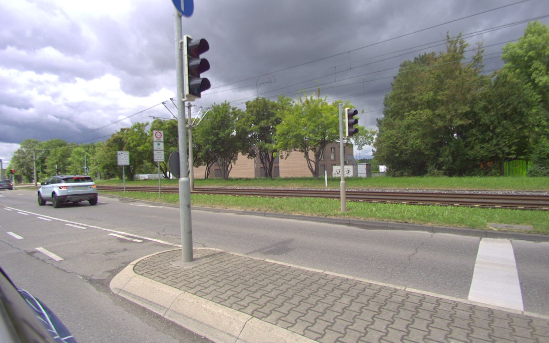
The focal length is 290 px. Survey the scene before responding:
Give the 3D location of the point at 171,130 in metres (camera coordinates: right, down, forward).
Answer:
(-11.83, -4.73, 34.29)

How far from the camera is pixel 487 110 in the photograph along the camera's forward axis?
24.0 metres

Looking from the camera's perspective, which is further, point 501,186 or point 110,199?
point 110,199

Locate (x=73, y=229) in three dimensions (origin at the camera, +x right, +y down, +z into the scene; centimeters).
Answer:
(-569, 165, 824)

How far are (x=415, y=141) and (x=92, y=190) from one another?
2593 cm

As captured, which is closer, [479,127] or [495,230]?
[495,230]

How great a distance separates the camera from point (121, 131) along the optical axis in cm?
4613

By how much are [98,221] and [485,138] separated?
2812 cm

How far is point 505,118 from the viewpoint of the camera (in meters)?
23.7

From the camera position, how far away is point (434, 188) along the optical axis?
16.2m

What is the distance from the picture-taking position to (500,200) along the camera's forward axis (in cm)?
1098

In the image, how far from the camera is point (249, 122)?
29.2 metres

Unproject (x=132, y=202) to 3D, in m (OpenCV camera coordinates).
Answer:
(-8.18, 1.85, 16.91)

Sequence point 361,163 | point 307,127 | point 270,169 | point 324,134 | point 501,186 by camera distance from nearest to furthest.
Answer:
point 501,186 → point 307,127 → point 324,134 → point 270,169 → point 361,163

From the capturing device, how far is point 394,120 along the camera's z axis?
103 feet

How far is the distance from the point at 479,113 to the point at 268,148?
17.9 metres

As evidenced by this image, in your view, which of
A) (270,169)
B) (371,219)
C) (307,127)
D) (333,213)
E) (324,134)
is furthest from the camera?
(270,169)

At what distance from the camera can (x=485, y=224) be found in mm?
6240

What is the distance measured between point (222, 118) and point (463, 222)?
2404 centimetres

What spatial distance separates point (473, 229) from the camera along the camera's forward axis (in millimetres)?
6110

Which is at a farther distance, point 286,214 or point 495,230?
point 286,214

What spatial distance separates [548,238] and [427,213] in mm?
2406

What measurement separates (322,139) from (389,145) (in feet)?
25.1
